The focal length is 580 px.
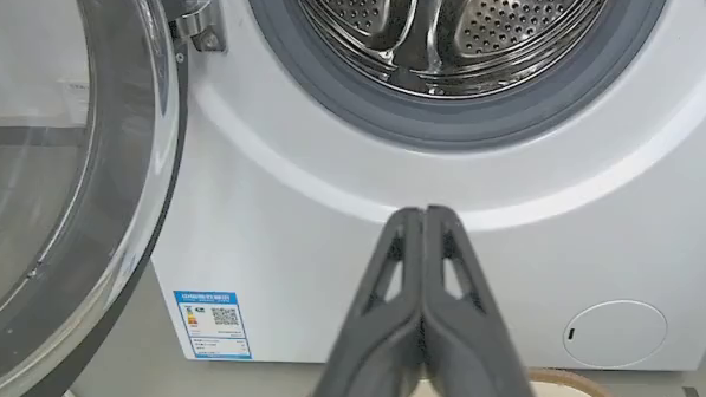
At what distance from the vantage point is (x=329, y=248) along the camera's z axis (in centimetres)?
58.3

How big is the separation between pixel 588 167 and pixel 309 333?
0.352 meters

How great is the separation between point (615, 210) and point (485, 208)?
0.400 ft

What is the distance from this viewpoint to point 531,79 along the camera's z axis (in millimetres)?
497

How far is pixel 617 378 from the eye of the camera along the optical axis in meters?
0.663

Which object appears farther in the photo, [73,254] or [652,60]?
[652,60]

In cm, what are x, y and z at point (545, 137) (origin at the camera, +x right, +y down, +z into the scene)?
(17.1, -5.4, 50.1)

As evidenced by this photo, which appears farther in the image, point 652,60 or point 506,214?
point 506,214

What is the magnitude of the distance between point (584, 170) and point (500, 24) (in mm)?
371

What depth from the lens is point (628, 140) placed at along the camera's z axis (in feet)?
1.594

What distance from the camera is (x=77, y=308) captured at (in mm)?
326

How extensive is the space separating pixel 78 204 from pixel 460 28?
0.622 metres

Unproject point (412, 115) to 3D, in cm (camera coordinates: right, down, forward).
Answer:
(5.3, -7.6, 52.6)

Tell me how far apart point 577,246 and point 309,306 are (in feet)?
0.944

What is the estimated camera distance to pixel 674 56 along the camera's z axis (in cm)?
44.3

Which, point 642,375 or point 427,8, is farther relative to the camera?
point 427,8

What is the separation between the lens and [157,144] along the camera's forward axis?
0.347 m

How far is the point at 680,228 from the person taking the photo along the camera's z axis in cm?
51.3

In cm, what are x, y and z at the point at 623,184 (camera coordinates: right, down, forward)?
(24.3, -1.2, 49.4)

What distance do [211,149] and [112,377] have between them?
0.368 meters

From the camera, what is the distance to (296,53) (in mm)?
494

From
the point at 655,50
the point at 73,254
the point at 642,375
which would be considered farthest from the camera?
the point at 642,375

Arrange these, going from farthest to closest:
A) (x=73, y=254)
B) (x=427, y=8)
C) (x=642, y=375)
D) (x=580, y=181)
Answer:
(x=427, y=8) → (x=642, y=375) → (x=580, y=181) → (x=73, y=254)
